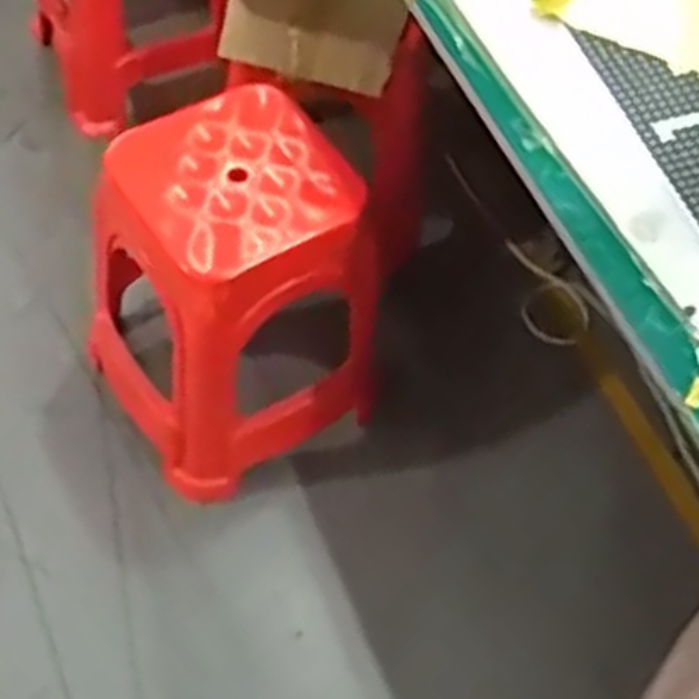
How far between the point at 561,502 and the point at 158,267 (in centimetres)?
72.2

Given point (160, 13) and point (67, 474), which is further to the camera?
point (160, 13)

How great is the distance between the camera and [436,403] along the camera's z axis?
178.2cm

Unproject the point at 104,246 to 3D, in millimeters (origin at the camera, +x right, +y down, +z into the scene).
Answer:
(-329, -138, 1424)

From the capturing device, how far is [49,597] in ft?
4.904

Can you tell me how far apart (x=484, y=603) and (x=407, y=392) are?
15.10 inches

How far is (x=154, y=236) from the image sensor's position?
130.7cm

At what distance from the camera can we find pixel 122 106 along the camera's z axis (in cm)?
198.7

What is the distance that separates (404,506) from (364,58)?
2.157ft

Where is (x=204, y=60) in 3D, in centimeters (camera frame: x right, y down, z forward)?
(-26.6, -53.0, 194.0)

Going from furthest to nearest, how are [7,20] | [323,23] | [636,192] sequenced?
[7,20]
[323,23]
[636,192]

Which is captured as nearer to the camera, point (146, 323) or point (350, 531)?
point (350, 531)

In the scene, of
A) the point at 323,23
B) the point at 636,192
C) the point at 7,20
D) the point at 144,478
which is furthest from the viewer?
the point at 7,20

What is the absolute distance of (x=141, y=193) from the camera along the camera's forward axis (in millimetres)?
1330

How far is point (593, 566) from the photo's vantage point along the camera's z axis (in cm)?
157.3

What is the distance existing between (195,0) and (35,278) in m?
0.666

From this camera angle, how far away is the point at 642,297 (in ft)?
3.093

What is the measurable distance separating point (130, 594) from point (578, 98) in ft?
2.995

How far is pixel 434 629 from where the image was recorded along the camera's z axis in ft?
5.150

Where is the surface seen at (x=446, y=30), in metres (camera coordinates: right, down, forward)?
(0.102, -0.334, 1.107)

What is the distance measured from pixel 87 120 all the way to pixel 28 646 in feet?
3.248

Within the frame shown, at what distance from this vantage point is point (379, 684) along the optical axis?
1.518m
